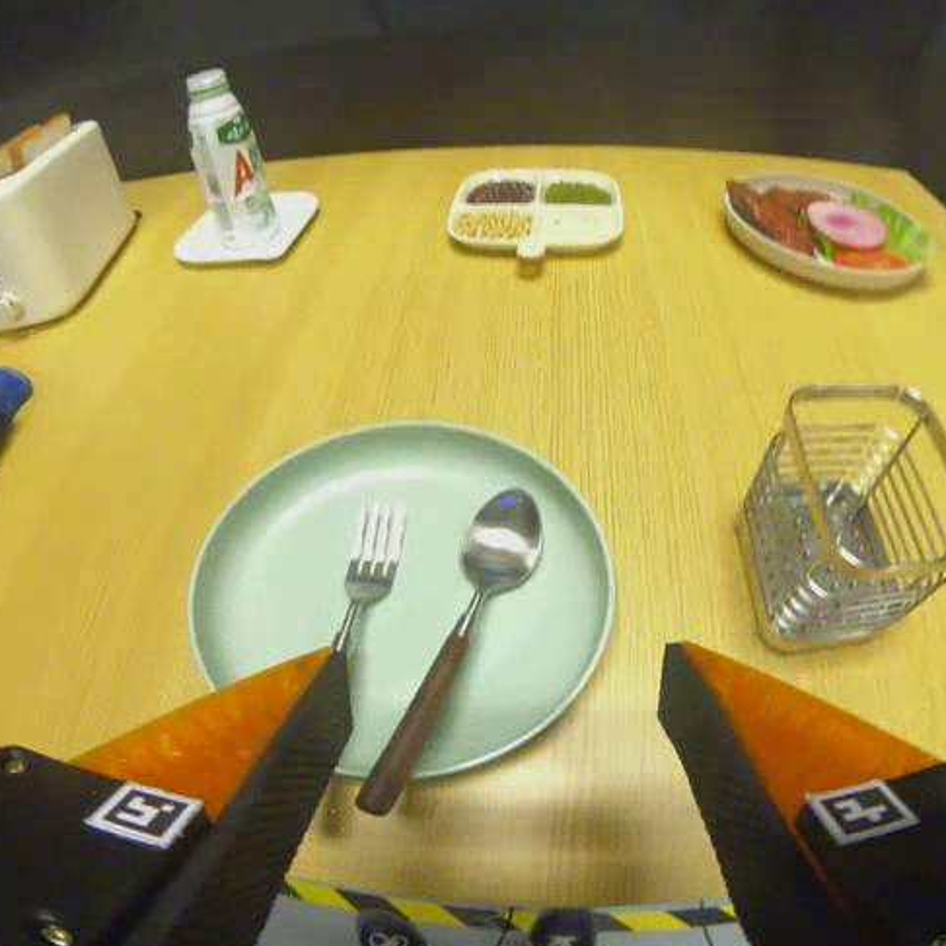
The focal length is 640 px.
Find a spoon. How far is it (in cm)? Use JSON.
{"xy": [470, 614], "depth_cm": 27.2}
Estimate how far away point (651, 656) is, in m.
0.258
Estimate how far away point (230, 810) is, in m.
0.072
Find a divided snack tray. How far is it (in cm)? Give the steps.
Pixel: (534, 211)
Endpoints: (448, 214), (623, 214)
Size in the image = 623 - 448 = 175 px
Real size ≈ 15.7 cm
Distance from the camera = focal length · real size / size in the image = 640 · 15.7 / 175 = 57.4 cm
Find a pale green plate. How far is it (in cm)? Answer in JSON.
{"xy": [273, 596], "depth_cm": 28.7}
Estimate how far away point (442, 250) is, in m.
0.536
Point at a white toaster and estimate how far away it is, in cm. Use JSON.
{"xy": [39, 224], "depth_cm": 44.6}
